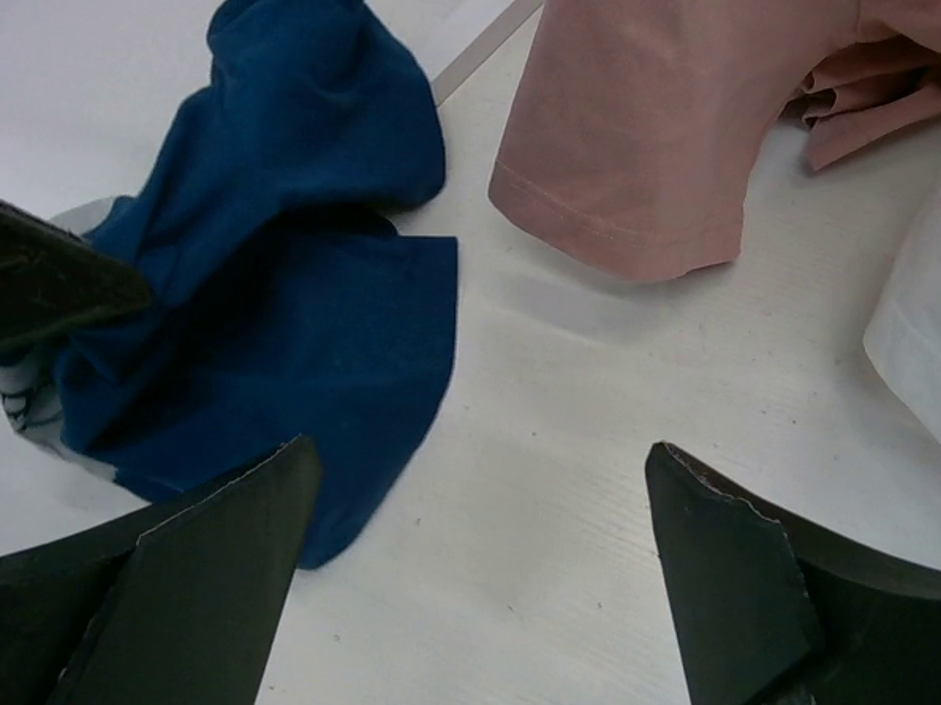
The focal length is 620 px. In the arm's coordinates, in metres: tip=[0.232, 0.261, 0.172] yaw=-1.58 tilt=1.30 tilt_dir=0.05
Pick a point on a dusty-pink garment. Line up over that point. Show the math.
Dusty-pink garment: pixel (649, 103)
Going straight down, the gripper lands at: (560, 554)
Offset right in the picture: about 0.050 m
Offset up in the picture: about 0.119 m
Picture right, in the arm's axes = (cos(yaw), sin(yaw)) = (cos(-1.58), sin(-1.58)) = (-0.009, -1.000)
Picture up, in the arm's axes = (-sin(yaw), cos(yaw)) = (1.000, -0.009)
Move = offset right * picture right + offset up * picture up = 0.050 * (-0.009, -1.000) + 0.119 * (1.000, -0.009) = (0.119, -0.051) m
Goal = tip + move = (0.232, 0.261) + (0.119, -0.051) = (0.351, 0.210) m
Length of the move = sqrt(0.119^2 + (-0.051)^2) = 0.129 m
Lined up before the move (within 0.02 m)? 0.129 >= 0.02, so no
